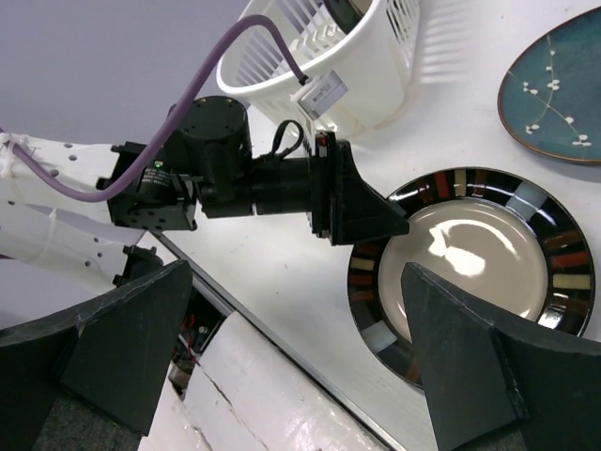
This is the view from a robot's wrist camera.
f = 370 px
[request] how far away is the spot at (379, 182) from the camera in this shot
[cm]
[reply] Somewhere near 50.4 cm.
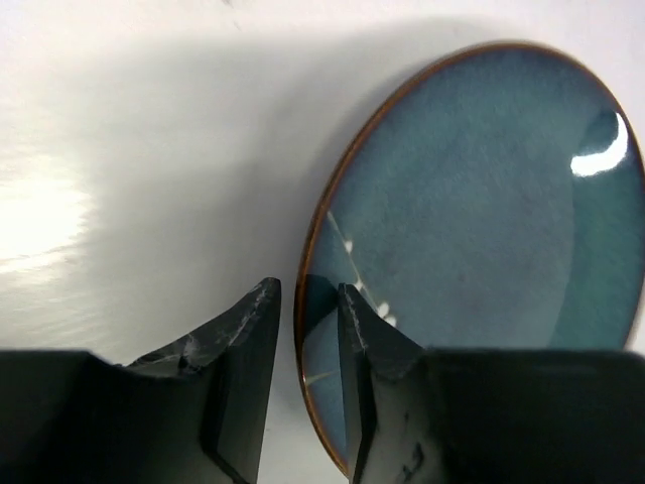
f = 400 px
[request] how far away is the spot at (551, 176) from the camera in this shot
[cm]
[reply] Somewhere near 20.7 cm.
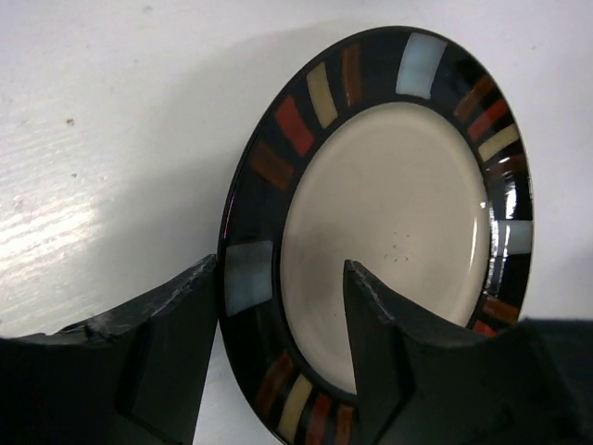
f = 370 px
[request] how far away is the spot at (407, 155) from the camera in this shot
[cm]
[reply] Somewhere near 20.5 cm.
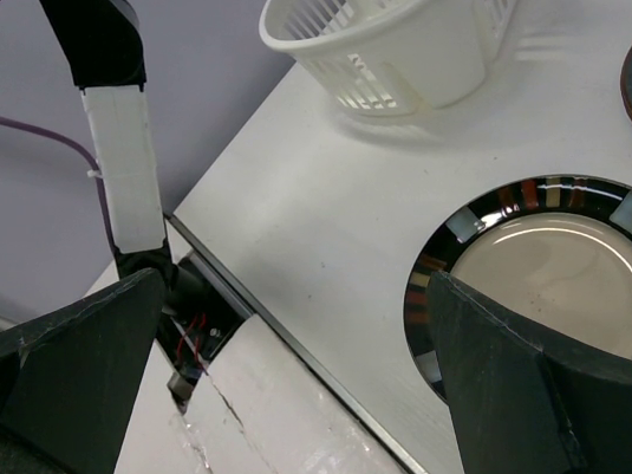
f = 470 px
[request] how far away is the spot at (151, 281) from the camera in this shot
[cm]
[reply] Somewhere near 14.3 cm.
